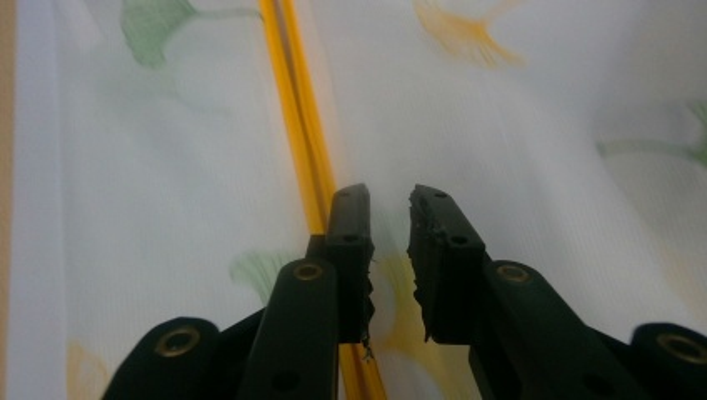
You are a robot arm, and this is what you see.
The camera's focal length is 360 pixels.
which nearer pixel column 454, row 124 or pixel column 379, row 217: Pixel column 379, row 217
deeper object, pixel column 669, row 294 vs pixel column 547, row 150: Pixel column 547, row 150
pixel column 152, row 64 camera range: 16 cm
distance camera to pixel column 479, row 255: 7 cm
depth at pixel column 371, row 84: 16 cm
distance from pixel column 379, row 217 to pixel column 454, row 124: 6 cm
pixel column 152, row 64 ↔ pixel column 479, row 255 distance: 16 cm
pixel column 371, row 84 to pixel column 547, row 150 straight line: 8 cm
